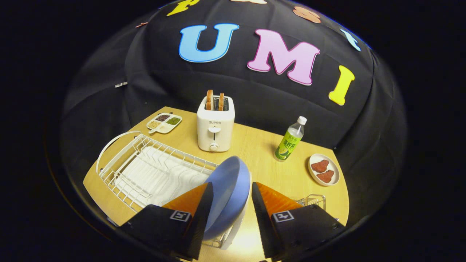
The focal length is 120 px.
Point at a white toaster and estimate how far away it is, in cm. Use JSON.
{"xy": [216, 120], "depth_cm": 35.4}
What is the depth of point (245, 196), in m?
0.107
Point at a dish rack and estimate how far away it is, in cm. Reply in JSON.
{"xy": [151, 172], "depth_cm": 30.2}
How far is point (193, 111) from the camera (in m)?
0.684
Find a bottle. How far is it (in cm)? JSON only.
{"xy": [295, 133], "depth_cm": 37.4}
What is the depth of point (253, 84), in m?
0.539
